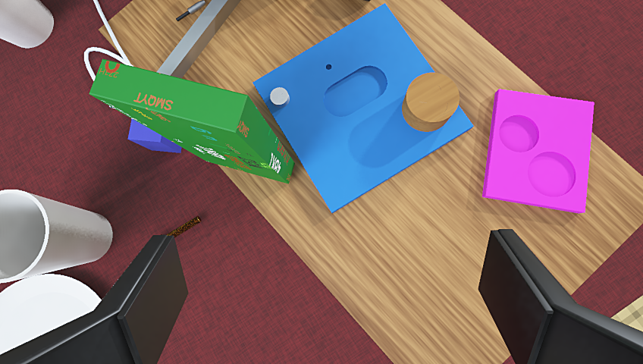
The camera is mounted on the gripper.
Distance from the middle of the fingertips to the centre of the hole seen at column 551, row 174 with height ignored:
22.3cm
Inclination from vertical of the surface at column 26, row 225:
7 deg
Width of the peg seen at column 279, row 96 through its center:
2.0cm
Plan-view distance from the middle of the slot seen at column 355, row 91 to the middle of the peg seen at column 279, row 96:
8.2cm
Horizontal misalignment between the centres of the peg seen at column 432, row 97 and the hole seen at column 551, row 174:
14.2cm
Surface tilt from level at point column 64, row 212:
83 deg
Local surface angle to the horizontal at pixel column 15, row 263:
83 deg
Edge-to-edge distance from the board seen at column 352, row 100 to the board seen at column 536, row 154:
2.1cm
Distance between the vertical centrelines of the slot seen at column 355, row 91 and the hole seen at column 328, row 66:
4.1cm
